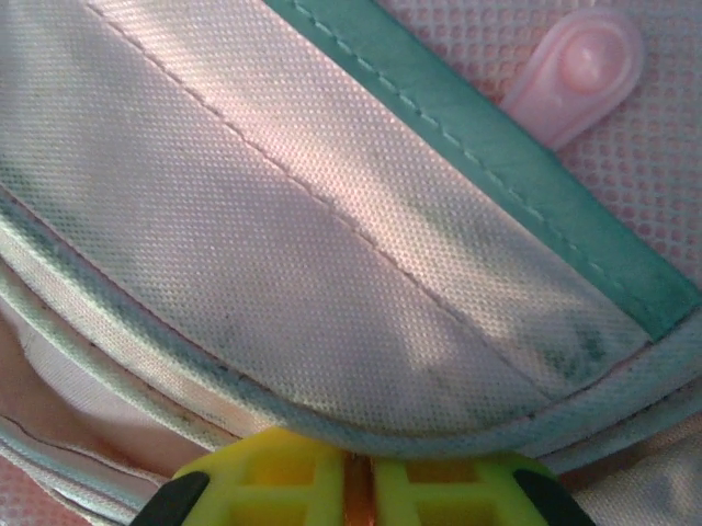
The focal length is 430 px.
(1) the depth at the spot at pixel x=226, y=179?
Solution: 2.4 in
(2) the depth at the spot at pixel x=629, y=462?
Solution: 3.0 in
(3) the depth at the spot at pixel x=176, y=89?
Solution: 2.4 in
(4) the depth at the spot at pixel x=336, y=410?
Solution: 2.6 in
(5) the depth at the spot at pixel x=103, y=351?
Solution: 2.9 in
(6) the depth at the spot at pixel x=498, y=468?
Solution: 2.5 in
